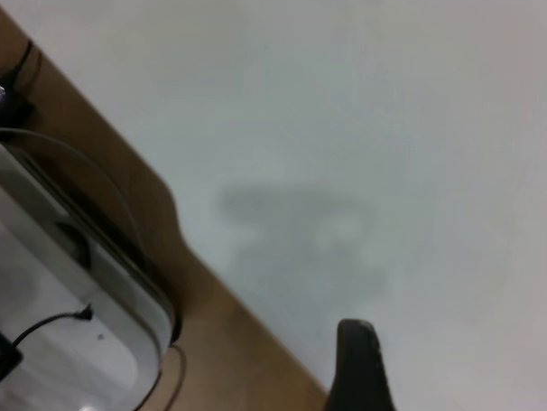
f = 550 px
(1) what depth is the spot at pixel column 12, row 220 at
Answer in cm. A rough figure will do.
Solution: 75 cm
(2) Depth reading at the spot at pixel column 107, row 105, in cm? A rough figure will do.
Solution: 49 cm
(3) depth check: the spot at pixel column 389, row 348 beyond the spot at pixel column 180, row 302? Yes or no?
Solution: no
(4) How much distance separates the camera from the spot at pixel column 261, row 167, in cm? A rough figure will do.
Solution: 50 cm
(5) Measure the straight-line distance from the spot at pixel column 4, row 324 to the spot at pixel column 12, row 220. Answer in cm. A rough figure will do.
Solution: 14 cm
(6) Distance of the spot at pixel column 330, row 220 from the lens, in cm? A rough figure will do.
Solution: 51 cm
